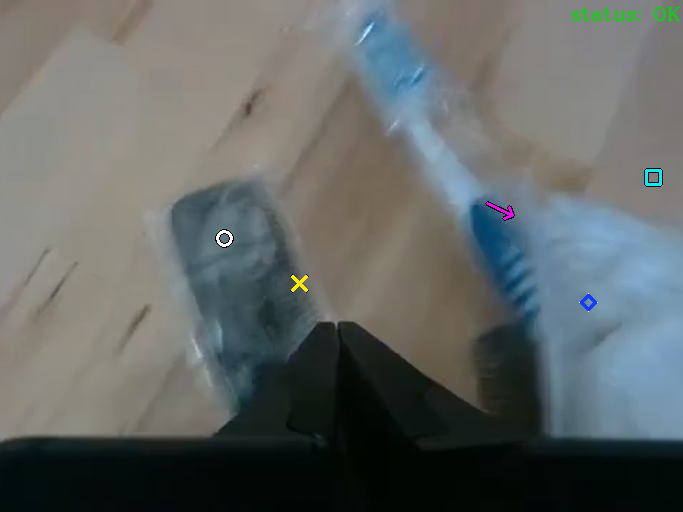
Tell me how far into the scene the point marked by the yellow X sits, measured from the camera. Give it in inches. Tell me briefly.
Depth: 5.0in.

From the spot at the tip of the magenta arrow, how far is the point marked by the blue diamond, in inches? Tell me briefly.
About 1.1in.

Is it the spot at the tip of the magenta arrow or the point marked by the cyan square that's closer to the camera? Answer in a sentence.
The spot at the tip of the magenta arrow is closer.

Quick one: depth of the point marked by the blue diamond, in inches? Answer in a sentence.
Its depth is about 4.6in.

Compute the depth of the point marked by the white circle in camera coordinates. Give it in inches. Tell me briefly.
Maybe 5.1in.

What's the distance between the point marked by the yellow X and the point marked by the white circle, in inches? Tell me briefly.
~1.0in

